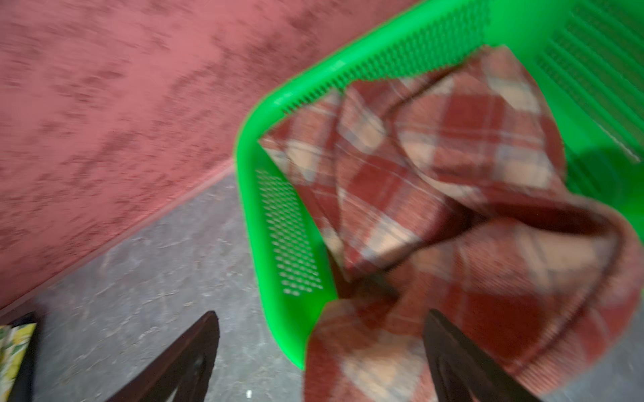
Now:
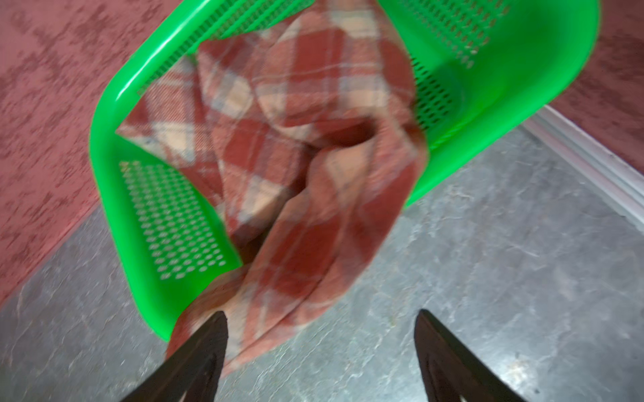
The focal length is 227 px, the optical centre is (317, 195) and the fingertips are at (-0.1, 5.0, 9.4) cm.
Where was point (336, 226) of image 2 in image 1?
[539, 313]
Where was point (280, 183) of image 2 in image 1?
[412, 230]
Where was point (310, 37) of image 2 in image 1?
[467, 98]
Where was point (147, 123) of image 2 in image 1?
[286, 139]
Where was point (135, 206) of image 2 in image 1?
[266, 214]
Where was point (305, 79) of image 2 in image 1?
[457, 137]
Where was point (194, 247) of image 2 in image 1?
[302, 265]
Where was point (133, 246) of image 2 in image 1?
[264, 253]
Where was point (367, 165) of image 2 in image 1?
[601, 264]
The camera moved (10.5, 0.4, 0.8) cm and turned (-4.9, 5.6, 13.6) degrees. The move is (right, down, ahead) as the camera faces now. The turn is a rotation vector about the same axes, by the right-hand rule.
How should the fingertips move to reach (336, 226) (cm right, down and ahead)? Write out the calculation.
In image 1: (539, 313)
Lens distortion: small
Corrected for the turn = (539, 313) rotated by (4.9, -5.6, -13.6) degrees = (510, 235)
Shift in x = 510 - 336 = 174 px
Pixels from centre = 510 - 317 = 193 px
Depth = (focal length * move right - pixels from centre * move ahead) / shift = (227 * 10.5 - 193 * 0.8) / 174 = (2383.5 - 154.4) / 174 = 2229.1 / 174 = 12.8 cm
Right of the camera = (x - centre x) * depth / focal length = (336 - 317) * 12.8 / 227 = 1.1 cm
Down from the camera = (y - centre y) * depth / focal length = (226 - 195) * 12.8 / 227 = 1.7 cm
From the fingertips = (right, down, depth) - fingertips = (1.1, 1.7, 12.8) - (-0.1, 5.0, 9.4) = (1.2, -3.3, 3.4) cm
Is that point where the fingertips would close? no
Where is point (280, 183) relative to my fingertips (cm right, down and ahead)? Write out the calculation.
In image 1: (412, 230)
Lens distortion: small
Corrected for the turn = (412, 230) rotated by (4.9, -5.6, -13.6) degrees = (390, 190)
Shift in x = 390 - 280 = 110 px
Pixels from centre = 390 - 317 = 73 px
Depth = (focal length * move right - pixels from centre * move ahead) / shift = (227 * 10.5 - 73 * 0.8) / 110 = (2383.5 - 58.4) / 110 = 2325.1 / 110 = 21.1 cm
Right of the camera = (x - centre x) * depth / focal length = (280 - 317) * 21.1 / 227 = -3.4 cm
Down from the camera = (y - centre y) * depth / focal length = (183 - 195) * 21.1 / 227 = -1.1 cm
From the fingertips = (right, down, depth) - fingertips = (-3.4, -1.1, 21.1) - (-0.1, 5.0, 9.4) = (-3.3, -6.1, 11.7) cm
Is that point where the fingertips would close? no
